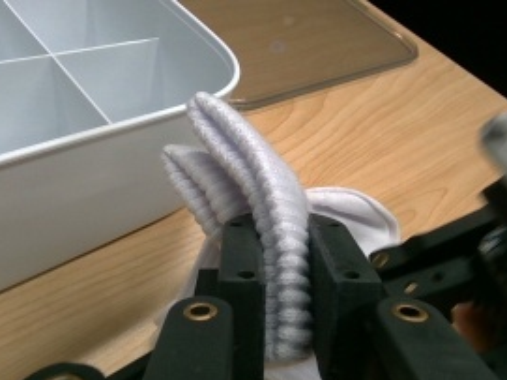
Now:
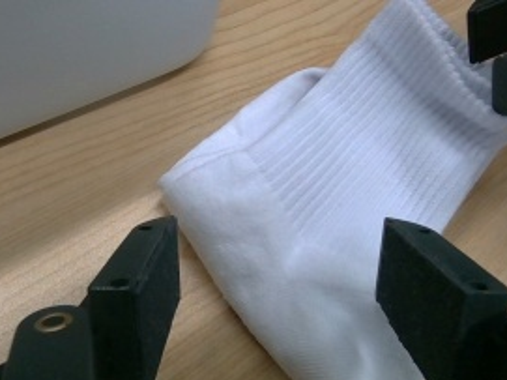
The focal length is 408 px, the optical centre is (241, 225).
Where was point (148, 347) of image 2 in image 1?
on the gripper
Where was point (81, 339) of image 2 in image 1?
on the gripper
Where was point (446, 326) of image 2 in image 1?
on the gripper
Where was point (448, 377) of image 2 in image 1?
on the gripper
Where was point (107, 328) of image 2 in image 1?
on the gripper
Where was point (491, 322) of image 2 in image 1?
on the gripper
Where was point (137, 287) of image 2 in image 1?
on the gripper
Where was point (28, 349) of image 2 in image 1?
on the gripper
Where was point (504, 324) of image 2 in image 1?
on the gripper
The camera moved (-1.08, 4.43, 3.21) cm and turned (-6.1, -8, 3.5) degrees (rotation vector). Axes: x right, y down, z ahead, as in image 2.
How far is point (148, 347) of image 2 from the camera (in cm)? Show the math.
Match in image 1: it moves with the camera, so can't triangulate
Depth by eye ≈ 7.7 cm
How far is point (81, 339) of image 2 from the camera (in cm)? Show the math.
Match in image 1: it moves with the camera, so can't triangulate
Depth by eye ≈ 6.2 cm
